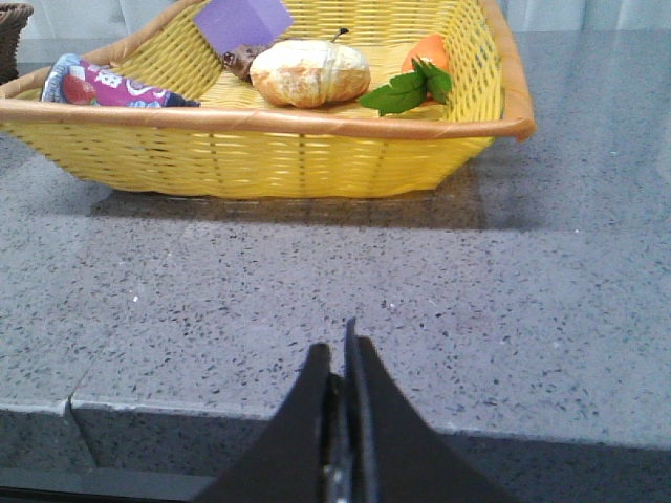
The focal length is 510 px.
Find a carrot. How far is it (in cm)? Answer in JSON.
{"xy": [430, 49], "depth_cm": 41.7}
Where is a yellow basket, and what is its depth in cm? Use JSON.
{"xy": [236, 147], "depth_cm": 26.2}
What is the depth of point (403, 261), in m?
0.26
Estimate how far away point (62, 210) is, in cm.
31.4
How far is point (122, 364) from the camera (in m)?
0.21
